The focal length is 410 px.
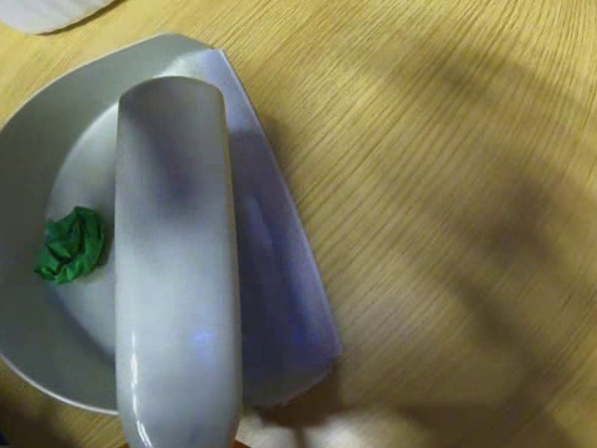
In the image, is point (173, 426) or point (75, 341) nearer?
point (173, 426)

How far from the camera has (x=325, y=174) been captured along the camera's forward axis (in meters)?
0.19

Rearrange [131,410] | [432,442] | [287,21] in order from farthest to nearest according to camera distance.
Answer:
1. [287,21]
2. [432,442]
3. [131,410]

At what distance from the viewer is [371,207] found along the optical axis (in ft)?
0.61

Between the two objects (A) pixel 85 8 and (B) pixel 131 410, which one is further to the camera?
(A) pixel 85 8

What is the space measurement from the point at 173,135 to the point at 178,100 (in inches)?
0.58

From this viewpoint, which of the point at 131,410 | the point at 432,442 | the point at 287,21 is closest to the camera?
the point at 131,410

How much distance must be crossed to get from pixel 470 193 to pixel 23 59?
0.35m

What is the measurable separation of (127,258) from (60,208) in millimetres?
133

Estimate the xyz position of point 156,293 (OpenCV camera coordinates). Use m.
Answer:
(-0.037, 0.021, 0.099)

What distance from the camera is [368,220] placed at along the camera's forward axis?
18.4 cm

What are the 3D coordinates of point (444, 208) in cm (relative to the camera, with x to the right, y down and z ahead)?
(7.0, -0.9, 18.1)

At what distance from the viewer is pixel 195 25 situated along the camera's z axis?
0.756 feet

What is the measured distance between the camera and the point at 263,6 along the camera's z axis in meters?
0.23

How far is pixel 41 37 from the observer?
0.26 meters

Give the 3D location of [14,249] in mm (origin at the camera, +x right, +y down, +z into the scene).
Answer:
(-153, 13, 176)

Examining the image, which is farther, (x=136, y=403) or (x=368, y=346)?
(x=368, y=346)

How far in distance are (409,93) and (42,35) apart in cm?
29.7

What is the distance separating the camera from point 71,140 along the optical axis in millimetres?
204

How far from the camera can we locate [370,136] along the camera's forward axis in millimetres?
194

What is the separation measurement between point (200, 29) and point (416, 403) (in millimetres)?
268

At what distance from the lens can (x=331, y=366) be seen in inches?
6.70
